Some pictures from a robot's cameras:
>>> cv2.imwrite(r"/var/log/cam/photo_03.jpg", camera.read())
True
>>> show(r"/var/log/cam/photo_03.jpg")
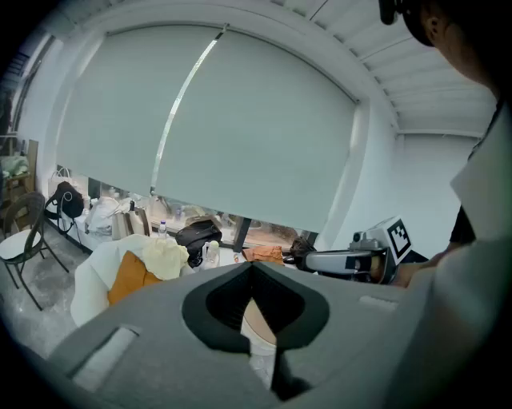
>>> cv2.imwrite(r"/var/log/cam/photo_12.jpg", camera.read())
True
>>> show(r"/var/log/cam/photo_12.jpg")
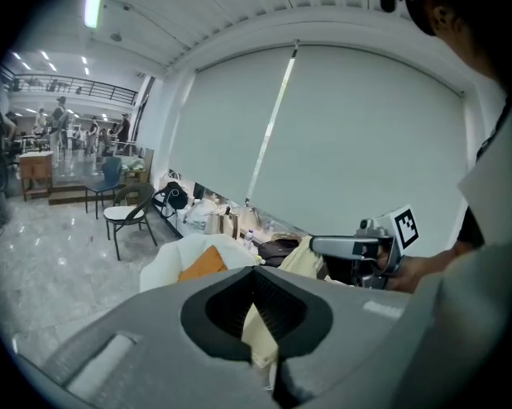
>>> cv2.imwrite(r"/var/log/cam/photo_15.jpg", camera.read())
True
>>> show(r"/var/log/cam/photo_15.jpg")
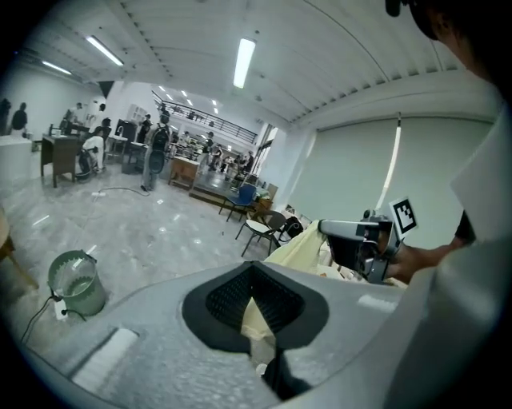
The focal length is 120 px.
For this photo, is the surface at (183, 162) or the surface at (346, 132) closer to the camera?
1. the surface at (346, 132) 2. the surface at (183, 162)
1. the surface at (346, 132)
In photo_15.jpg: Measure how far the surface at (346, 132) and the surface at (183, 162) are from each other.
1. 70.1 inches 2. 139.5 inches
2. 139.5 inches
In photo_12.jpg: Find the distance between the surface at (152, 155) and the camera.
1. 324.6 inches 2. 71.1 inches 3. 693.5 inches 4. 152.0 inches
2. 71.1 inches
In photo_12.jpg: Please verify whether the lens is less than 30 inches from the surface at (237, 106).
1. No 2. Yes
1. No
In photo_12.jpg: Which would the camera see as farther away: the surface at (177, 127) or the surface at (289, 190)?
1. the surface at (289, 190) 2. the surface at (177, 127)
2. the surface at (177, 127)
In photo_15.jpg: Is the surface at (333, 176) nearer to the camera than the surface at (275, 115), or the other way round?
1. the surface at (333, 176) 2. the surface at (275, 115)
1. the surface at (333, 176)
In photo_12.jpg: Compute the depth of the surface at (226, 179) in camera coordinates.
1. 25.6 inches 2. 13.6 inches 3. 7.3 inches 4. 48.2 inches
4. 48.2 inches
